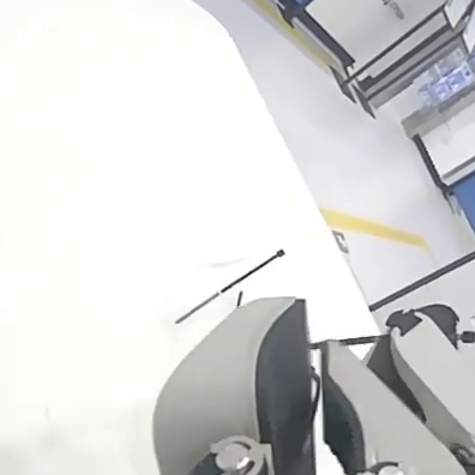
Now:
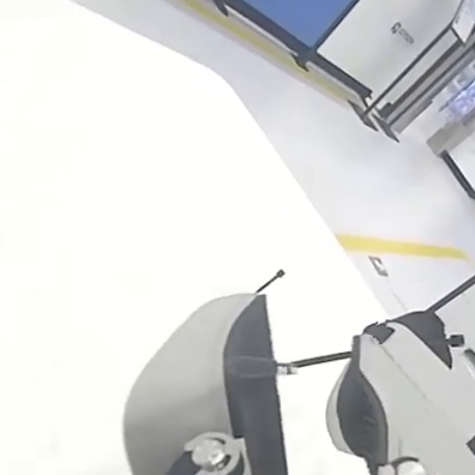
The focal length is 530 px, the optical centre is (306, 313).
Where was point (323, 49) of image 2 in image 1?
[311, 7]
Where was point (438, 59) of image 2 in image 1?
[424, 40]
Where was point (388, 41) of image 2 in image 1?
[378, 11]
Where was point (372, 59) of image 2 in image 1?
[359, 27]
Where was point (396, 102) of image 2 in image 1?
[377, 76]
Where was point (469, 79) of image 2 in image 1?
[451, 66]
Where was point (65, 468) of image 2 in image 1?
[46, 422]
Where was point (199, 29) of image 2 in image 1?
out of view
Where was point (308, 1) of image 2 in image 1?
out of view
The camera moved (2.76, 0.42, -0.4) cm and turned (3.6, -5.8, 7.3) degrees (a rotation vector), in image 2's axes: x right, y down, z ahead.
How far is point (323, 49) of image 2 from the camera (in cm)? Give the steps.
Match in image 1: (311, 7)
Lens distortion: small
Corrected for the turn = (311, 7) rotated by (-3.6, 5.8, -7.3) degrees = (328, 48)
Shift in x = 328 − 323 = 5 px, too small to triangulate
Depth ≈ 259.4 cm
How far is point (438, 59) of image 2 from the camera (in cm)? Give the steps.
Match in image 1: (424, 40)
Lens distortion: small
Corrected for the turn = (424, 40) rotated by (-3.6, 5.8, -7.3) degrees = (443, 59)
Shift in x = 443 − 438 = 5 px, too small to triangulate
Depth ≈ 270.6 cm
